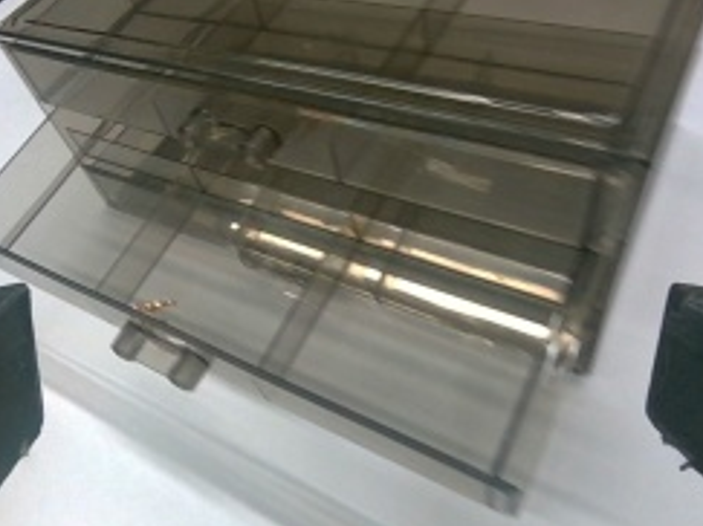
Give a pixel on a small round knob, and its distance along the optical axis in metres. 160,354, 0.198 m
Is the gap between the camera and the surface at 357,449 smaller than 0.5 m? Answer yes or no. yes
